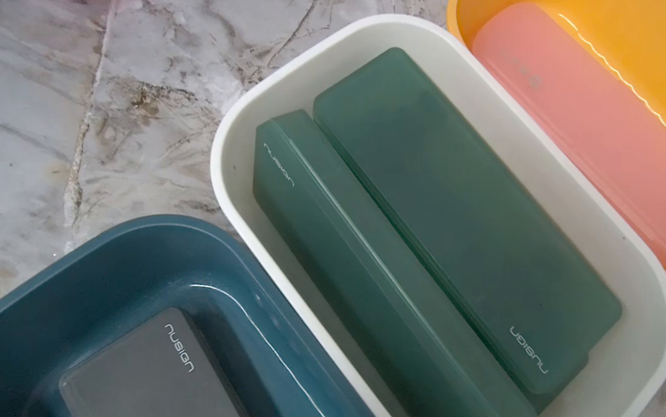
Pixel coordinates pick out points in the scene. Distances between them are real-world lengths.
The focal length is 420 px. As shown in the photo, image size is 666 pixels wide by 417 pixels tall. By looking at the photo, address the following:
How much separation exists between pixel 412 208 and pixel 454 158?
0.129 ft

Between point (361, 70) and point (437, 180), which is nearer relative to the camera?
point (437, 180)

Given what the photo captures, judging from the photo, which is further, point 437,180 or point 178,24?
point 178,24

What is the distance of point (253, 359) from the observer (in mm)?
243

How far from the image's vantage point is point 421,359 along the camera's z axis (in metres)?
0.189

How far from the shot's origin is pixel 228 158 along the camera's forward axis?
233 mm

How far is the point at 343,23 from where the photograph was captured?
0.342 m

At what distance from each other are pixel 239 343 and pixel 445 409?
125 mm

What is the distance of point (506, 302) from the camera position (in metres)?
0.205

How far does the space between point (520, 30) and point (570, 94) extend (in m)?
0.059

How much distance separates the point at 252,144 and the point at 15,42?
202mm

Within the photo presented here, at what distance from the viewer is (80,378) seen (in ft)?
0.711

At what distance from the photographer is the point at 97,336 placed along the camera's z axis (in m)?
0.243

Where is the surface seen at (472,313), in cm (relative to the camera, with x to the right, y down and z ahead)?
(7.3, 5.1, 20.5)

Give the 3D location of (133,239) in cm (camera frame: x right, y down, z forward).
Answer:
(-9.4, 1.6, 21.1)

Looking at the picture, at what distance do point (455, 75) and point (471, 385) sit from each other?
0.553 feet

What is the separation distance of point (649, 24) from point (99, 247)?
0.376m

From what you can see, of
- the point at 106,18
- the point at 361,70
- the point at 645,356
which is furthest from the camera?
the point at 106,18

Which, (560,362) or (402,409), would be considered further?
(402,409)

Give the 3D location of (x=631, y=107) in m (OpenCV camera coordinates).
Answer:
(0.220, -0.068, 0.294)

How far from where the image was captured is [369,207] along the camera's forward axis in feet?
0.693

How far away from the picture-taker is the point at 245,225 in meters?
0.210

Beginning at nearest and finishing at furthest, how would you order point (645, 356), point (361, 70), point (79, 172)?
1. point (645, 356)
2. point (361, 70)
3. point (79, 172)
